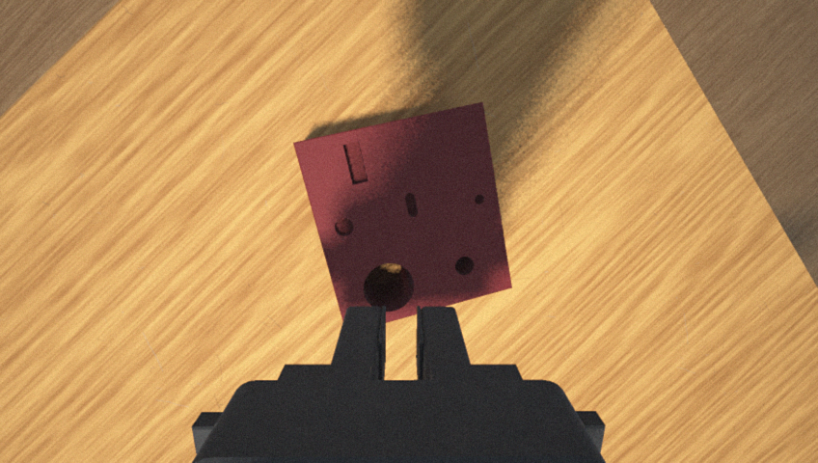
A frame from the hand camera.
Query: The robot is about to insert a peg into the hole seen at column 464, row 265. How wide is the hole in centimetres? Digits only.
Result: 1.0
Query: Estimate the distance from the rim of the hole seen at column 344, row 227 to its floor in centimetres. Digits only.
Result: 0.5
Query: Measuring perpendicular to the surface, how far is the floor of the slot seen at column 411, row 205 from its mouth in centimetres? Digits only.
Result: 0.4
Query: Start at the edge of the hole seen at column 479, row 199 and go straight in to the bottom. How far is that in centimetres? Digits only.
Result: 0.3
